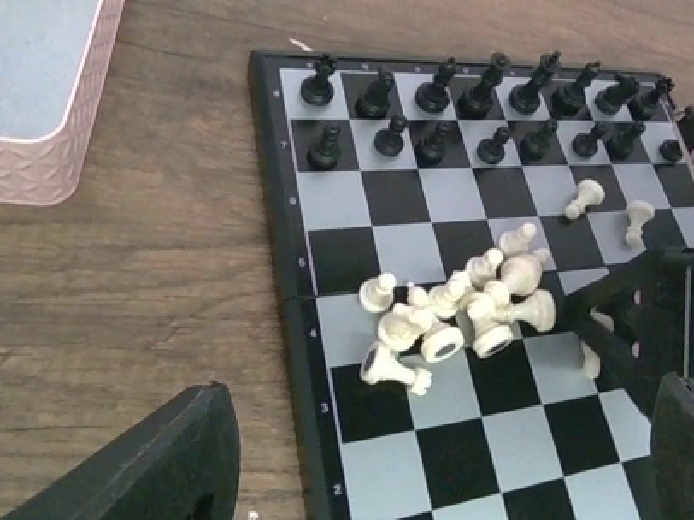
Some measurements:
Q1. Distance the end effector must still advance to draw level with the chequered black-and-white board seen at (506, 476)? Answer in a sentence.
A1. The along-axis distance from the fingertips to the chequered black-and-white board works out to 0.134 metres.

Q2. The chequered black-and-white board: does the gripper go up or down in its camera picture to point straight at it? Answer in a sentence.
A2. To line up on the chequered black-and-white board, the camera view shows the gripper should go down.

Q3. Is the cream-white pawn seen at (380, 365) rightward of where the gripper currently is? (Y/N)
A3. N.

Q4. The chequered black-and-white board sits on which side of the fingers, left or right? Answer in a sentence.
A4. To line up with the chequered black-and-white board, the gripper must shift right.

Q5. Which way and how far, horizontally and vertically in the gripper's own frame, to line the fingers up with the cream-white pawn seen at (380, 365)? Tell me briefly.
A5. Move 0.026 metres left and 0.114 metres down.

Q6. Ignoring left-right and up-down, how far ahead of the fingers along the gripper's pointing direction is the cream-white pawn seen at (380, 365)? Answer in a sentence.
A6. Along the tool axis, the cream-white pawn seen at (380, 365) sits beyond the tool tip by 0.146 metres.

